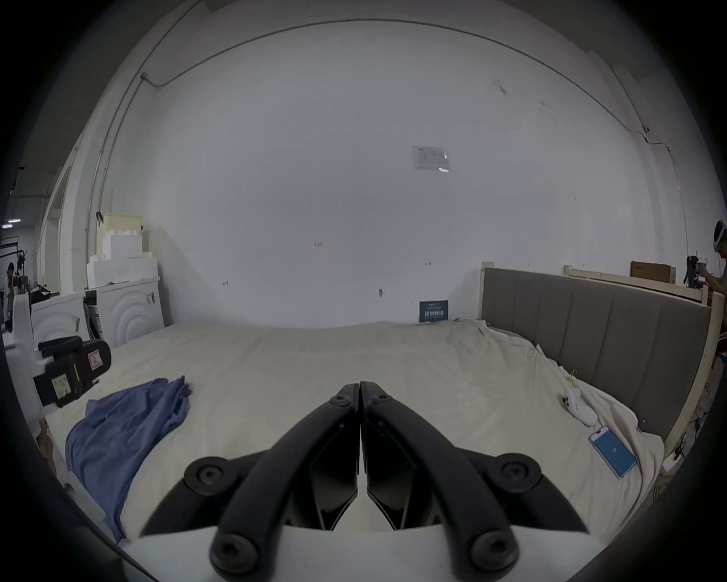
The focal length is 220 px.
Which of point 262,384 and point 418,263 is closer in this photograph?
point 262,384

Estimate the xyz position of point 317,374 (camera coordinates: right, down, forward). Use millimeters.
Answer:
(-148, 262, 643)

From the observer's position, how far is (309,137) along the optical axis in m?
1.054

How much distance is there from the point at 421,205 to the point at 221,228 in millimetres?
1229

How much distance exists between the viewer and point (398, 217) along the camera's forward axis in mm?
1126

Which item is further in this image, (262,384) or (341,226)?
(341,226)

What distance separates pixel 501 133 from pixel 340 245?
135.9cm

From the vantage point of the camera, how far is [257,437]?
1.169ft

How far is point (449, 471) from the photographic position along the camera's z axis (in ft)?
0.140

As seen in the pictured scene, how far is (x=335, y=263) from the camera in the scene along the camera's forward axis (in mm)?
1165

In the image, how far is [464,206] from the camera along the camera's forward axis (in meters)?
1.106

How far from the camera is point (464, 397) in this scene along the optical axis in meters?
0.468

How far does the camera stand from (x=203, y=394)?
459 millimetres

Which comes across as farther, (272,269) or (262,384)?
(272,269)

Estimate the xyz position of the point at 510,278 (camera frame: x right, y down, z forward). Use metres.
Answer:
(0.646, -0.059, 0.810)

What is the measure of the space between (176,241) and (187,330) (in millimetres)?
704

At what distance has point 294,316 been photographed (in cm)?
120.8

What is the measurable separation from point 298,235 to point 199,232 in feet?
2.454

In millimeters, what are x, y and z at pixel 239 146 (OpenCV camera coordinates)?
(-820, -961, 1054)

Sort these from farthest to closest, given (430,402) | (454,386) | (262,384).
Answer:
(262,384), (454,386), (430,402)

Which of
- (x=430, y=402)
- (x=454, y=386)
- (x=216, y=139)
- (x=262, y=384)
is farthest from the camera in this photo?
(x=216, y=139)

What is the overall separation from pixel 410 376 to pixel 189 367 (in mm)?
778

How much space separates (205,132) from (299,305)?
1532mm
